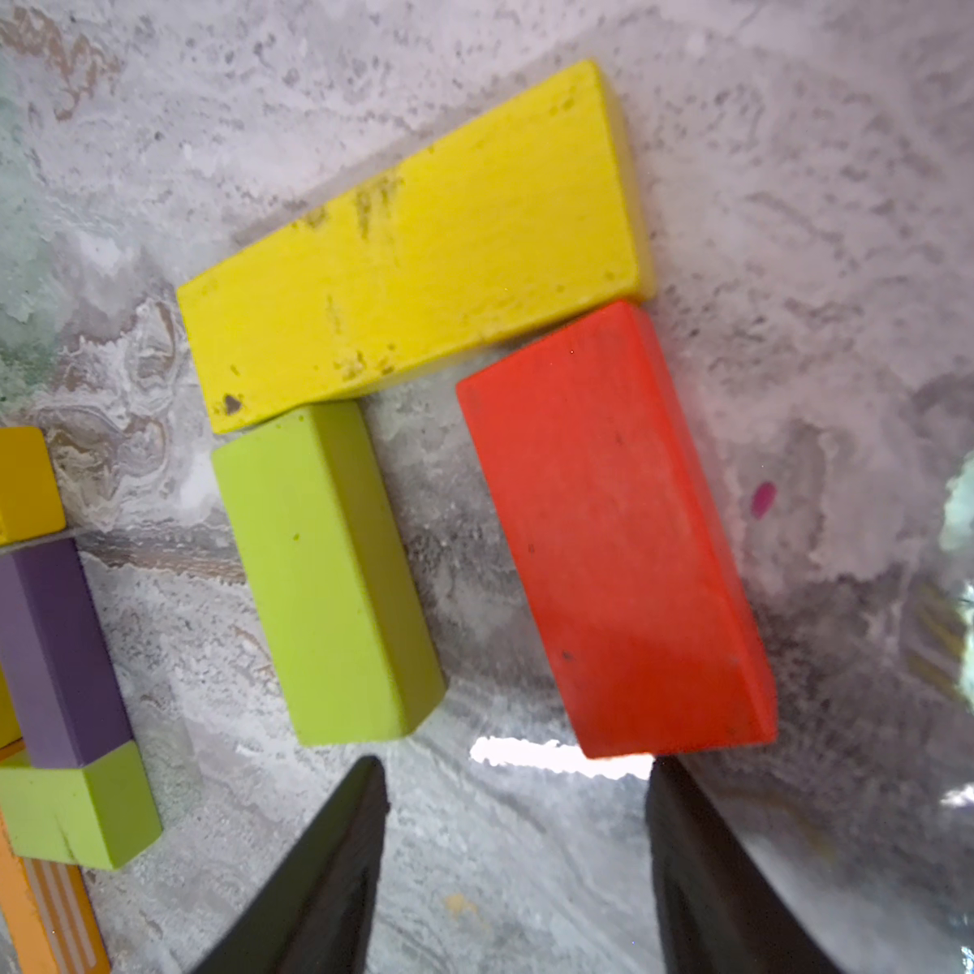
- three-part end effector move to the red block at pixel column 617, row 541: right 1 centimetre, up 5 centimetres and forward 0 centimetres
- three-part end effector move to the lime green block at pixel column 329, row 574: left 3 centimetres, up 3 centimetres and forward 2 centimetres
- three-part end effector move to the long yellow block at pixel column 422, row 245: left 1 centimetre, up 8 centimetres and forward 3 centimetres
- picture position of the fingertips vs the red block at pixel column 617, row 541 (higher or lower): lower
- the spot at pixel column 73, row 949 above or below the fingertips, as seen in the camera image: below
